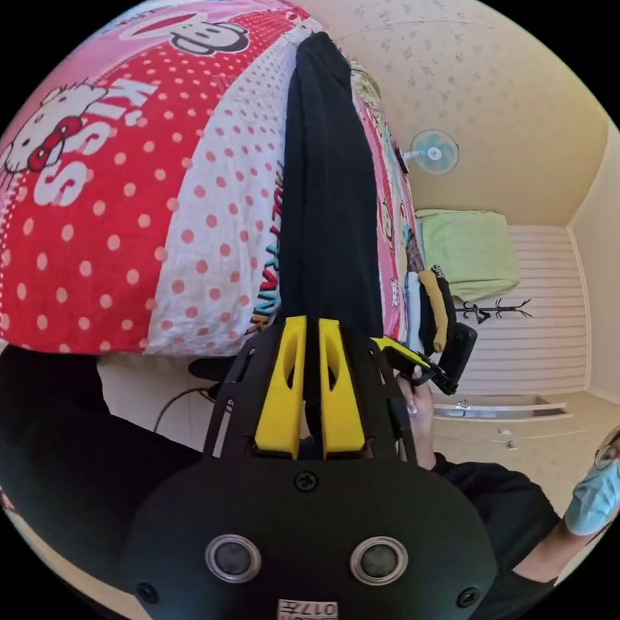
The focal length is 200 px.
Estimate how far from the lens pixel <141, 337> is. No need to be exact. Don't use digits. ten centimetres
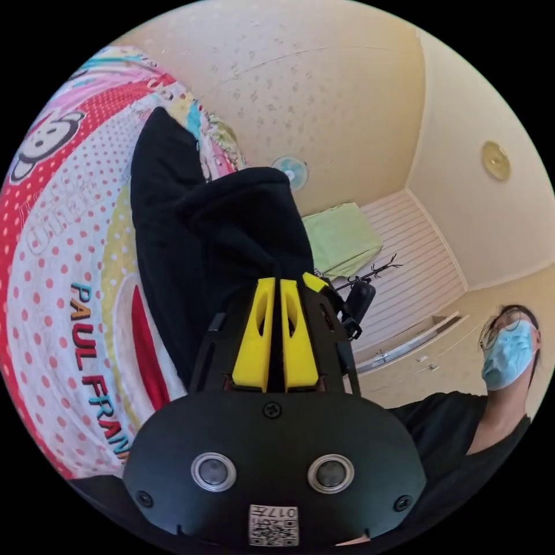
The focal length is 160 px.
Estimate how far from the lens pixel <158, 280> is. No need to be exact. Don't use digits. fourteen centimetres
